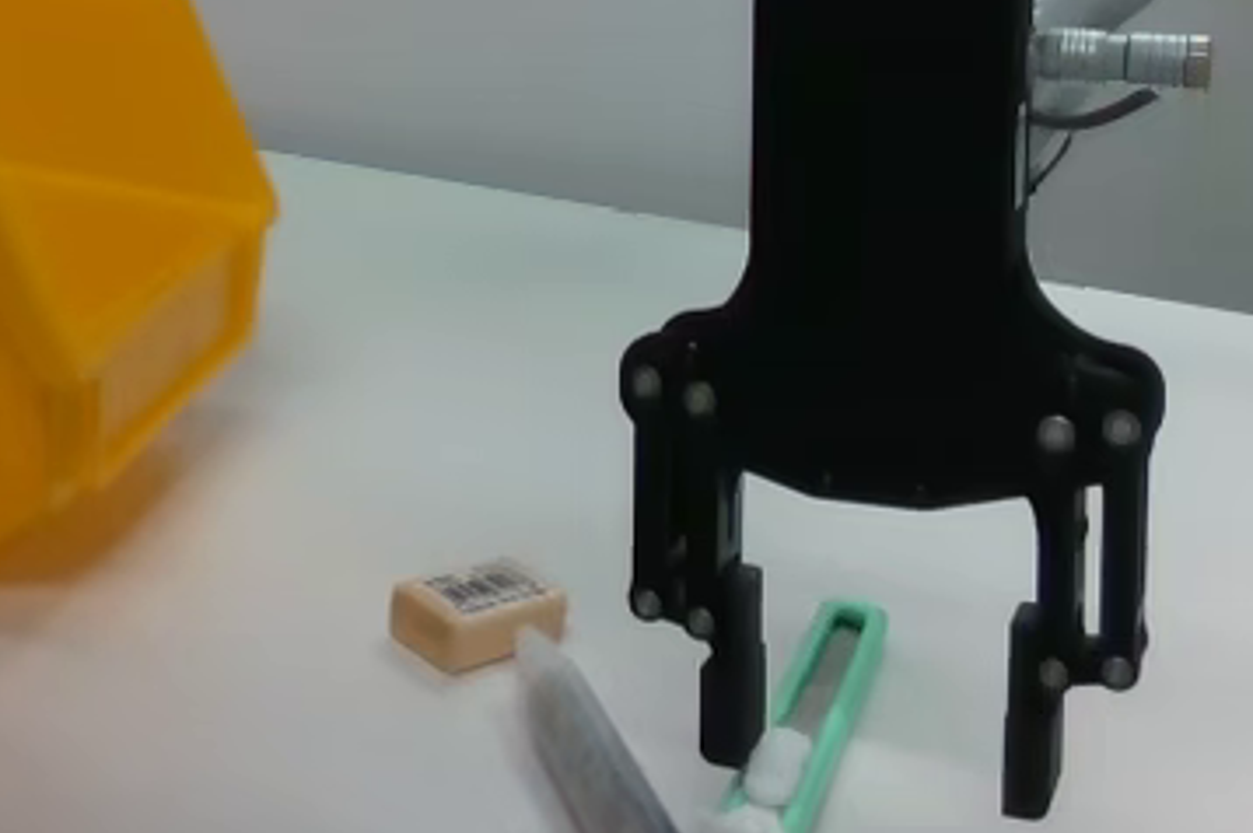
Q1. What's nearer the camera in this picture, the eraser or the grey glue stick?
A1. grey glue stick

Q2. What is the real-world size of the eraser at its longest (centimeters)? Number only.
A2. 3.8

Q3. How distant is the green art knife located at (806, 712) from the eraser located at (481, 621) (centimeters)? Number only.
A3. 6.8

